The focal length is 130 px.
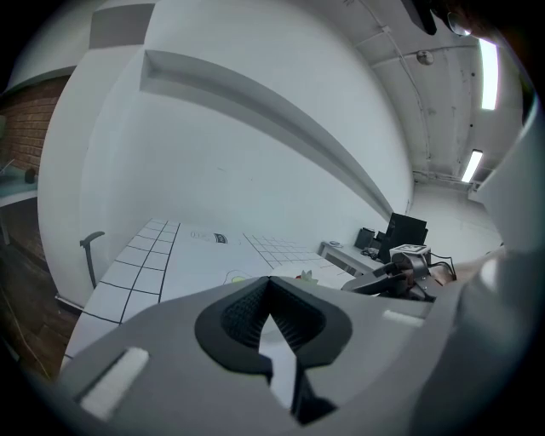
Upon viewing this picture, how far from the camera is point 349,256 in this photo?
0.75 m

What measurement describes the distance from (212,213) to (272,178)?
30.8 cm

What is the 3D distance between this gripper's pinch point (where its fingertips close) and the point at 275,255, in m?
0.35

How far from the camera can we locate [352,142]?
66.8 cm

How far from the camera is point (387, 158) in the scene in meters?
1.02

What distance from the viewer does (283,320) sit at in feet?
0.28

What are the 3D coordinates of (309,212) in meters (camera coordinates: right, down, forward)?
(0.220, -0.028, 0.745)

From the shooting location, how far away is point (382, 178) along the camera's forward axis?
1.01 metres

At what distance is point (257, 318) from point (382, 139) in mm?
1615

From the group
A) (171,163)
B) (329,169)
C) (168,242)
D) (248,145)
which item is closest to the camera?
(168,242)

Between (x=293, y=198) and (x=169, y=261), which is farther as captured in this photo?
(x=293, y=198)

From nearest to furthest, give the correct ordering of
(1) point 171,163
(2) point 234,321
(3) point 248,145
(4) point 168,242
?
(2) point 234,321 → (4) point 168,242 → (1) point 171,163 → (3) point 248,145

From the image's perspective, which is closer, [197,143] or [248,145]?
[197,143]

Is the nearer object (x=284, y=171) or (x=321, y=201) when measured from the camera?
(x=284, y=171)

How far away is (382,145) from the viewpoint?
93.1cm

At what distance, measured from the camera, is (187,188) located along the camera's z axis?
0.43 meters

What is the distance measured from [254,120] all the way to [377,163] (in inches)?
43.59

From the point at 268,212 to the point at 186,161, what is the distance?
0.41 m

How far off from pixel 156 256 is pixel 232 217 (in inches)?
13.46

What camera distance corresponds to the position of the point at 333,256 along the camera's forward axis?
2.829 feet

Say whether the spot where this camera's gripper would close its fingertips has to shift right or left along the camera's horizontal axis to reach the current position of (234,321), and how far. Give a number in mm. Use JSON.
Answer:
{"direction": "left", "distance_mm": 30}

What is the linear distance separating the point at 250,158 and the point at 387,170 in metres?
1.45

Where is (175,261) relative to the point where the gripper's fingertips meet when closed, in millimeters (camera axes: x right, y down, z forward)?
(-230, 47, 136)

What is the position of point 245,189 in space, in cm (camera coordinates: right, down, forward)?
(-11.5, -11.9, 53.6)

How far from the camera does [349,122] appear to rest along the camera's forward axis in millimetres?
626

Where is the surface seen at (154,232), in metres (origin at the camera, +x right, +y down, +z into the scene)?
(-0.347, 0.046, 0.298)

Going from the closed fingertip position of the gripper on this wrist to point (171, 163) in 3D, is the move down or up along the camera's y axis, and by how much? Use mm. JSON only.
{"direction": "up", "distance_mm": 248}
